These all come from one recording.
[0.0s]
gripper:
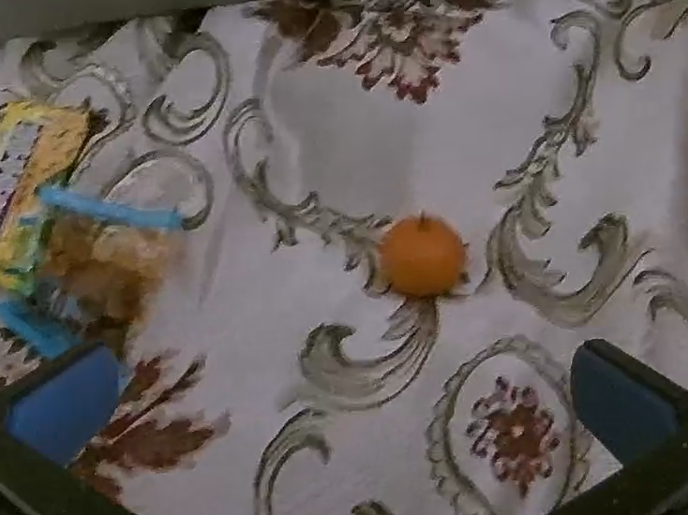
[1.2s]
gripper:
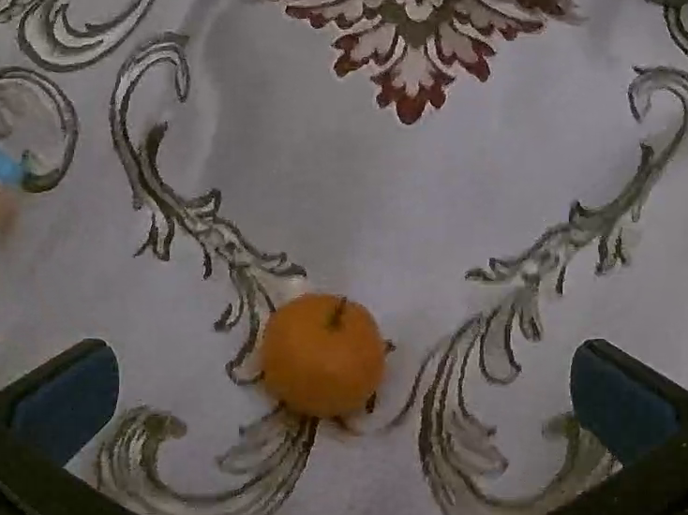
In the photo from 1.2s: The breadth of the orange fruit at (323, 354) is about 0.04 m.
